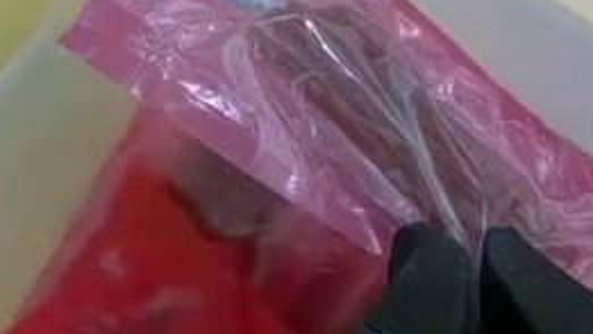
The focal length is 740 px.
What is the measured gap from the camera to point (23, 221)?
20.8 cm

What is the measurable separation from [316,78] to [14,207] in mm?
121

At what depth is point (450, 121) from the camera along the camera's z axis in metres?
0.11

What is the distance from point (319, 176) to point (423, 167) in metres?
0.02

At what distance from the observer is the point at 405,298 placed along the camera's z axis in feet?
0.26

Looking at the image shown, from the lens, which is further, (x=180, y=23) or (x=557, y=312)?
(x=180, y=23)

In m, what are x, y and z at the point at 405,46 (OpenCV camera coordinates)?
(0.018, -0.019, 0.117)

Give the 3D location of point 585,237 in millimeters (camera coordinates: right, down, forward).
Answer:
(44, 11, 109)

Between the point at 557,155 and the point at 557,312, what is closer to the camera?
the point at 557,312

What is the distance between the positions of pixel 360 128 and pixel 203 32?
0.097 ft

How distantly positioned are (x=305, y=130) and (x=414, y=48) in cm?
2.2

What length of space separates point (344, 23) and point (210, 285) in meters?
0.06

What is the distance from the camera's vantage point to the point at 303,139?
117 millimetres

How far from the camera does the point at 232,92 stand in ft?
0.39

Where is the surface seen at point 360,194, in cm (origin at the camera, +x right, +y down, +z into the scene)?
(1.0, 0.4, 11.4)

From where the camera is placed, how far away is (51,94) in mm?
210

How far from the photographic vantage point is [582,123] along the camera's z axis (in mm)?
169

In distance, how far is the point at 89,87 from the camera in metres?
0.21

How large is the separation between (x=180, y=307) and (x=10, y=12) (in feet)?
0.39

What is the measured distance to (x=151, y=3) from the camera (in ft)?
0.40
